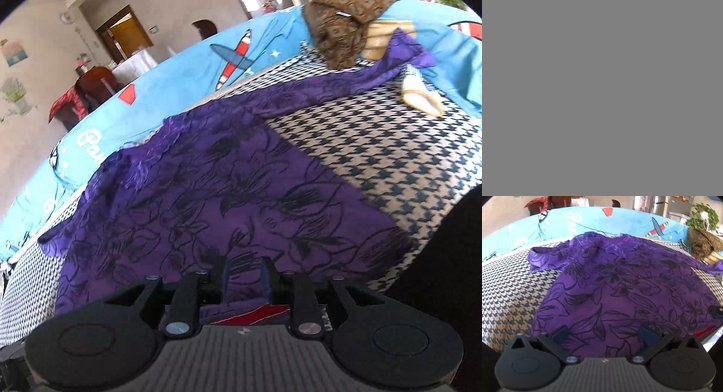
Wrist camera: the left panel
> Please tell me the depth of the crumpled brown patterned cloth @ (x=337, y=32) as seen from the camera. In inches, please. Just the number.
12
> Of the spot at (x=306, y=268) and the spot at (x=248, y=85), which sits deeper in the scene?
spot at (x=248, y=85)
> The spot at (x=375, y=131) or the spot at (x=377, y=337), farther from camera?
spot at (x=375, y=131)
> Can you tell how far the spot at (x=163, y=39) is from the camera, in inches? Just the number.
116
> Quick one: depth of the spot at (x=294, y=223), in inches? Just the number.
8
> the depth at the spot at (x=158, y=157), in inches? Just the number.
16
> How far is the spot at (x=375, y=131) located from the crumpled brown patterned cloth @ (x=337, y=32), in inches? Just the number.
10
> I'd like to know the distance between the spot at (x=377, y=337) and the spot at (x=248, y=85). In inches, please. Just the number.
23
